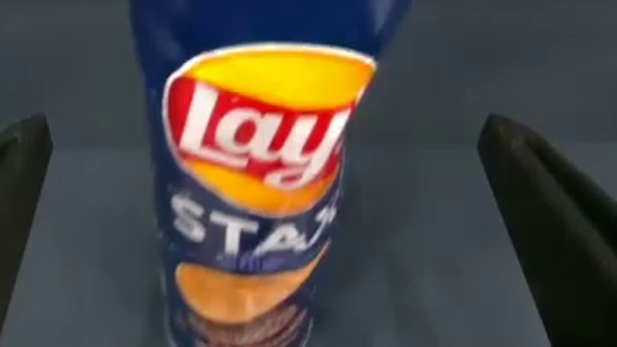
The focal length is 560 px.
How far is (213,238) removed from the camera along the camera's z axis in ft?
0.509

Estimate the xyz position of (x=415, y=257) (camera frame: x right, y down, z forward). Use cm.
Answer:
(5.2, 4.2, 29.0)

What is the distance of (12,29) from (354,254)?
28.9 cm

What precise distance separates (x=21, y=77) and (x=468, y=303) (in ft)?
0.969

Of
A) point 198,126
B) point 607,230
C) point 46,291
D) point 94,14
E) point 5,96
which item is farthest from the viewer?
point 94,14

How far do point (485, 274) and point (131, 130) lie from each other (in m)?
0.206

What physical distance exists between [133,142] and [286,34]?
0.234 m

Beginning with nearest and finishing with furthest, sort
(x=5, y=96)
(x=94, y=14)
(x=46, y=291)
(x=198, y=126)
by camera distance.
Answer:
(x=198, y=126)
(x=46, y=291)
(x=5, y=96)
(x=94, y=14)

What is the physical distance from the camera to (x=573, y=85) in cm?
40.3

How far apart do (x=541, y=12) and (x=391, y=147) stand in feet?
0.684

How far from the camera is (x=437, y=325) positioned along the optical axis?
0.875ft

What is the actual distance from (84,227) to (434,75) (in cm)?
24.9

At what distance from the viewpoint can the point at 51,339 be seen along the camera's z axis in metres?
0.231

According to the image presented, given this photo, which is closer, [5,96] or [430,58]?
[5,96]

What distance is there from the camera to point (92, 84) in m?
0.345

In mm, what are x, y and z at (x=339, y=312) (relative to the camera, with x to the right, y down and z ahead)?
(13, 63, 263)

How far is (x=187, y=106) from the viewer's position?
4.73 inches

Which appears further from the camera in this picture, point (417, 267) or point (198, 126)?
point (417, 267)

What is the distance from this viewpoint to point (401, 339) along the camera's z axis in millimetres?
259

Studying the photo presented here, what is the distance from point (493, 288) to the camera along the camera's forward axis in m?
0.285

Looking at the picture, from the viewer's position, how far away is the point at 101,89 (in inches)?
13.49

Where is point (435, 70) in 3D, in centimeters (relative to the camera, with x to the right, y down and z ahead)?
(8.5, -7.0, 39.8)

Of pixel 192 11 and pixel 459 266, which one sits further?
pixel 459 266
